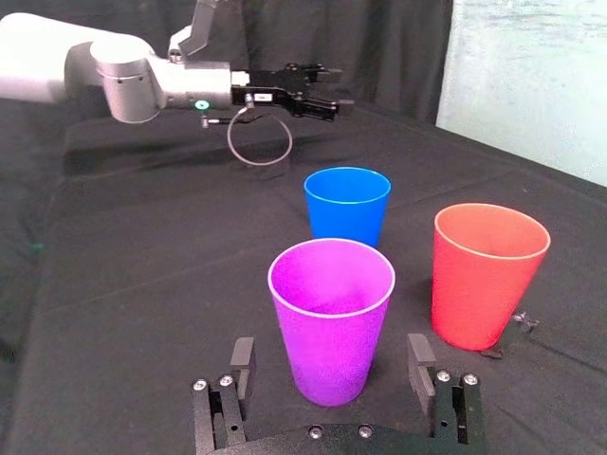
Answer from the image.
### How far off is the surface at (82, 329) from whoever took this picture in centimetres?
27.1

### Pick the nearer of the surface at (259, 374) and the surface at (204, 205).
surface at (259, 374)

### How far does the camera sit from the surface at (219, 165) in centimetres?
53.1

